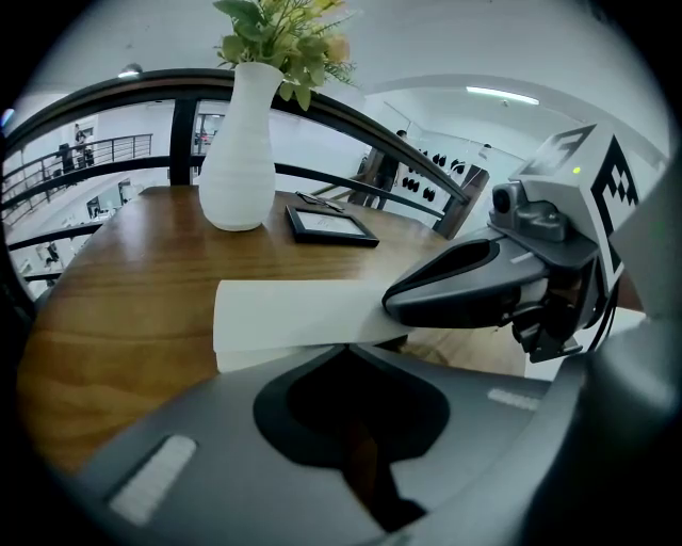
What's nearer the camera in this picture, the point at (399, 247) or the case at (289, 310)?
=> the case at (289, 310)
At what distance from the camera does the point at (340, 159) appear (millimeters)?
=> roughly 2651 millimeters
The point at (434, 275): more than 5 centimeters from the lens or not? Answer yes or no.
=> yes
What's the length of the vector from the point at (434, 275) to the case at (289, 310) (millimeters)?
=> roughly 116 millimeters
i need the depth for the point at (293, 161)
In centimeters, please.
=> roughly 256.8 centimeters
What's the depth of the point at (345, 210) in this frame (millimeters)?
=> roughly 421 millimeters
